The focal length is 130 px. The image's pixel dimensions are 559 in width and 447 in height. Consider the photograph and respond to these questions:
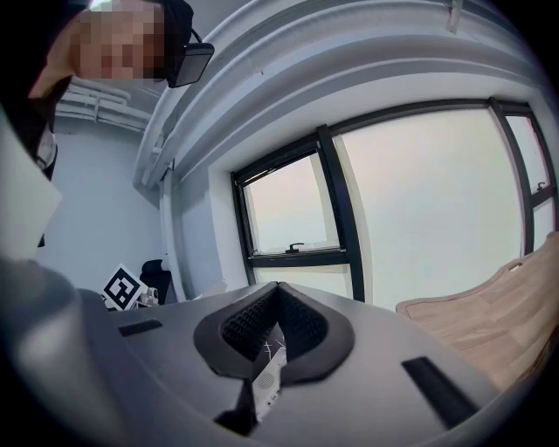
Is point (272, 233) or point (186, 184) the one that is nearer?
point (272, 233)

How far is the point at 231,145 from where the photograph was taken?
0.896m

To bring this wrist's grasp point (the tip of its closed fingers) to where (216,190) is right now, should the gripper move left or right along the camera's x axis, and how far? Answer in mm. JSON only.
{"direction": "left", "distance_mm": 566}

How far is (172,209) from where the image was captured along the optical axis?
135.7 cm

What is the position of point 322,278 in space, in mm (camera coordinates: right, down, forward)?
(316, 448, 928)

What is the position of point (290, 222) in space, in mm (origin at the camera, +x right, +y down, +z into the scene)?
(76, 18, 1072)

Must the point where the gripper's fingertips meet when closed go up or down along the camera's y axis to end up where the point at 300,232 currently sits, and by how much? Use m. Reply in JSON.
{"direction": "down", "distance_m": 0.048}

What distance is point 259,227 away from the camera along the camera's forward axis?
1234 millimetres

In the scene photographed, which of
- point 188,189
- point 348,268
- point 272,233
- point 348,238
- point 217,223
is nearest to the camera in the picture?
point 348,238

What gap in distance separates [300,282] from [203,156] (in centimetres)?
146.3

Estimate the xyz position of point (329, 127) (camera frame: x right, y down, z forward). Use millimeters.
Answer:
(349, -662, 806)

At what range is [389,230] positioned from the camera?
704mm

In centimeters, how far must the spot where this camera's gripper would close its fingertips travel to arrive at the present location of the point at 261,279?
124.9

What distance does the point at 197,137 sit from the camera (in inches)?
36.09

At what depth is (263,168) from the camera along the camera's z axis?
43.08 inches

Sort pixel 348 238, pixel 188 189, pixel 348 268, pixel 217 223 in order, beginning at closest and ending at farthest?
pixel 348 238 < pixel 348 268 < pixel 217 223 < pixel 188 189

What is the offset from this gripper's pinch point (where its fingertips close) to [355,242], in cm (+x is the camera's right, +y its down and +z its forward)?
(45.5, 8.3, 62.7)

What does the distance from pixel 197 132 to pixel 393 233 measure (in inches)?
63.63

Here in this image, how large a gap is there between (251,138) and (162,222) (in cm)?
135.1

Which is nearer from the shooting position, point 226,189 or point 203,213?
point 203,213

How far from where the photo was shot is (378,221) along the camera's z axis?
0.743 m

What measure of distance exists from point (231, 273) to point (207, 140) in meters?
1.202

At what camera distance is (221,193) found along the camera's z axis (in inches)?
44.73

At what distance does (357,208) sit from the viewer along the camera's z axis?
802 mm

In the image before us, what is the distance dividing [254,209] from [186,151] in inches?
35.69

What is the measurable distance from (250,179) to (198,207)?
566mm

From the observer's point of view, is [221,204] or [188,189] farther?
[188,189]
